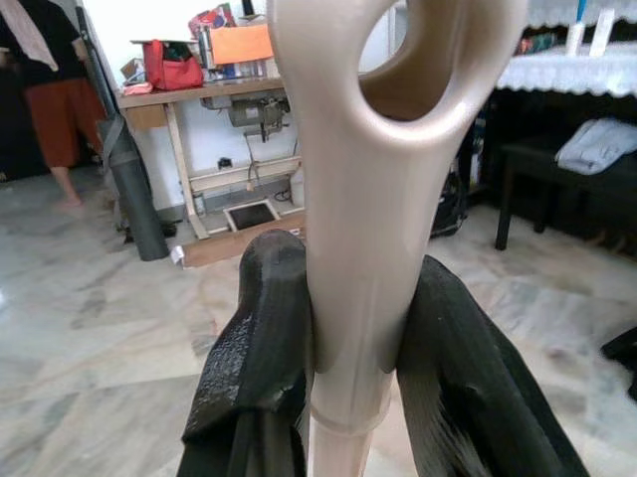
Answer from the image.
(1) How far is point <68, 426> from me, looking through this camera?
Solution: roughly 40 inches
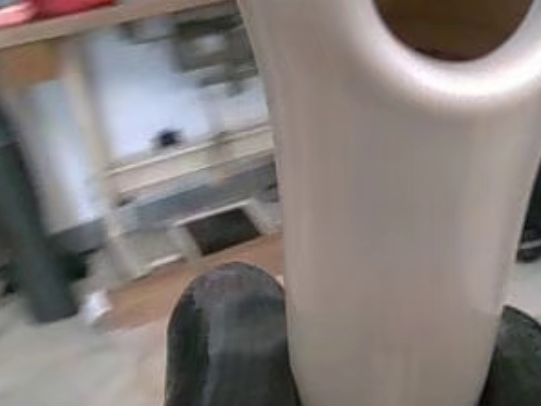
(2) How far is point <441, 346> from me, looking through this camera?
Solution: roughly 3 inches
